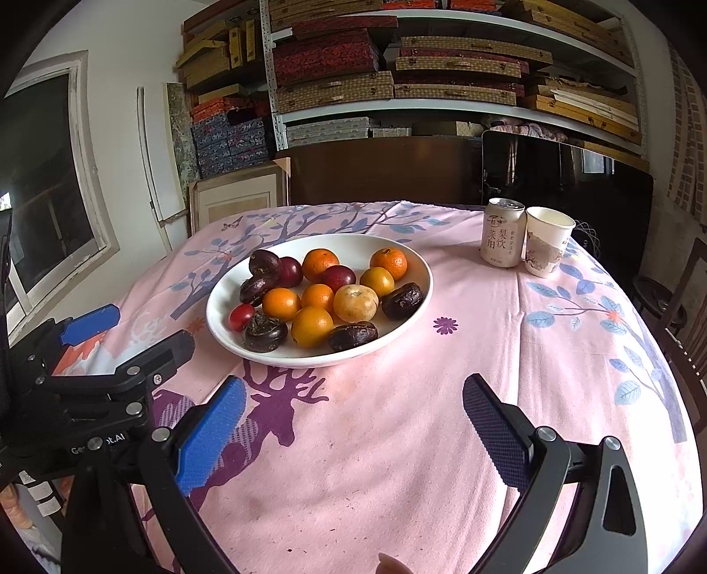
**Question:** Find the small red tomato. Give the pixel, then the depth in cm. Don't guess: give missing if it isn't shown.
**Answer:** column 241, row 317, 26.0cm

**Question:** is there a drink can here
True or false?
**Answer:** True

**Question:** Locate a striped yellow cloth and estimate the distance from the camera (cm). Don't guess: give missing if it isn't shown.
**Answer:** missing

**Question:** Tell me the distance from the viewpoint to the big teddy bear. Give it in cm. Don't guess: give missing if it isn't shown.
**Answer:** missing

**Question:** Where in the image do you see a yellowish fruit, and how far from the camera (in cm)? Don't guess: give missing if it isn't shown.
**Answer:** column 355, row 303, 25.5cm

**Question:** paper cup visible? True or false?
**Answer:** True

